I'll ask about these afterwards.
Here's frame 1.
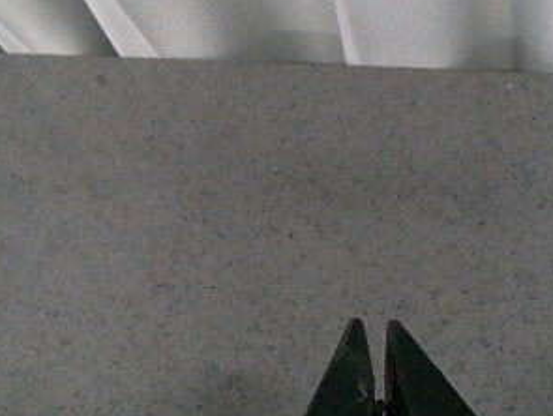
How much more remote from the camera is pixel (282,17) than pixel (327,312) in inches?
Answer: roughly 4.8 inches
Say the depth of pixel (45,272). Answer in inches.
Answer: roughly 21.4 inches
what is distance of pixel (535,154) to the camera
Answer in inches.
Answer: roughly 19.2 inches
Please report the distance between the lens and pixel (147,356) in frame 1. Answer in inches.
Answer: roughly 19.3 inches
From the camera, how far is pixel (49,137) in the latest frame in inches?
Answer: roughly 24.1 inches
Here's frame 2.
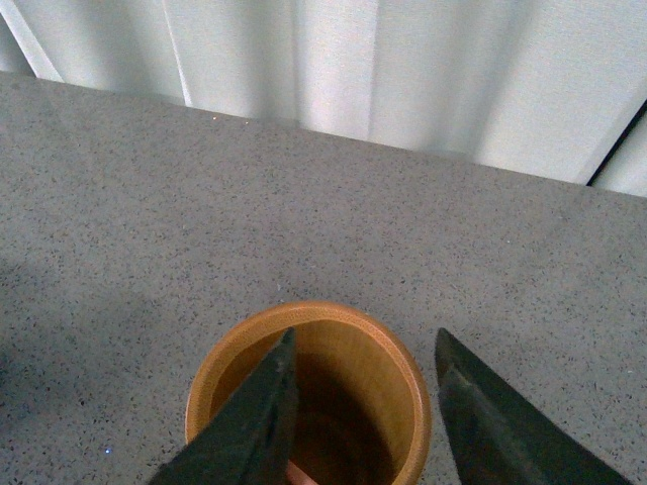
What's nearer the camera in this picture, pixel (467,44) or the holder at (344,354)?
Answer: the holder at (344,354)
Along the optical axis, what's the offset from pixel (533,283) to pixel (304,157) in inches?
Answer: roughly 3.6 inches
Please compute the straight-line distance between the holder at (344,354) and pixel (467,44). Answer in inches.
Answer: roughly 12.8 inches
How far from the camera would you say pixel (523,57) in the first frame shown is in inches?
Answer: roughly 21.4 inches
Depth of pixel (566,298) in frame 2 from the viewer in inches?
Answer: roughly 12.7 inches
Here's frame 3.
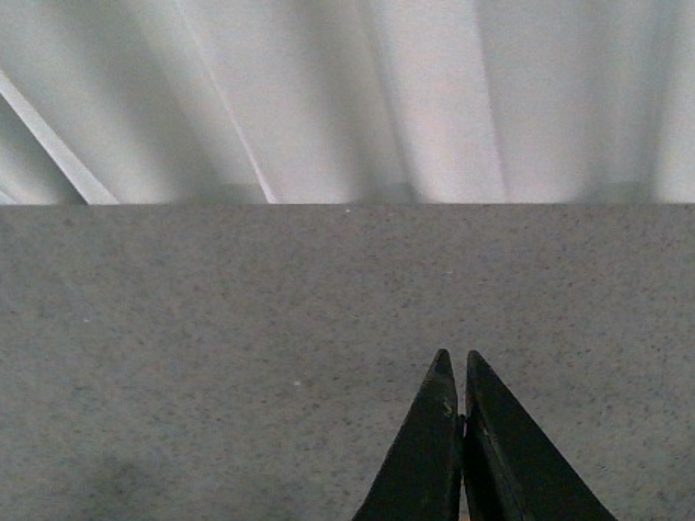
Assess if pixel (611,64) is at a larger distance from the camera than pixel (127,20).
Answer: no
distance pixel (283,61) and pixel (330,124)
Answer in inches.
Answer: roughly 2.8 inches
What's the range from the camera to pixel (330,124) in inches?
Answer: roughly 19.3 inches
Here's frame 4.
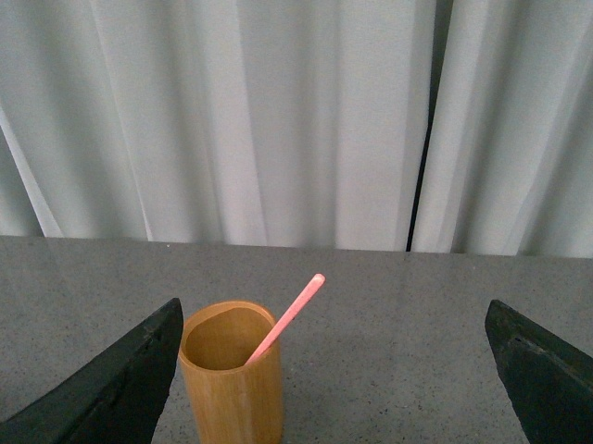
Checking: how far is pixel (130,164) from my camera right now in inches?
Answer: roughly 23.5 inches
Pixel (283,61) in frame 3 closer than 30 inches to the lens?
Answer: yes
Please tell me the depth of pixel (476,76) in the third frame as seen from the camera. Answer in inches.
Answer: roughly 15.6 inches
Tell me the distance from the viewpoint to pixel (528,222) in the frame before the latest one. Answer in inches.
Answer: roughly 18.7 inches
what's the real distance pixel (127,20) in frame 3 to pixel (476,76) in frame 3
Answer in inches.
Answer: roughly 11.3 inches
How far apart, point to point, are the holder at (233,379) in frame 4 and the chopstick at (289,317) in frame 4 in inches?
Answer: roughly 2.5 inches
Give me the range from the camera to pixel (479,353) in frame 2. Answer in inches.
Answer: roughly 11.4 inches
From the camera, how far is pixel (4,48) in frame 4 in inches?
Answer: roughly 20.2 inches
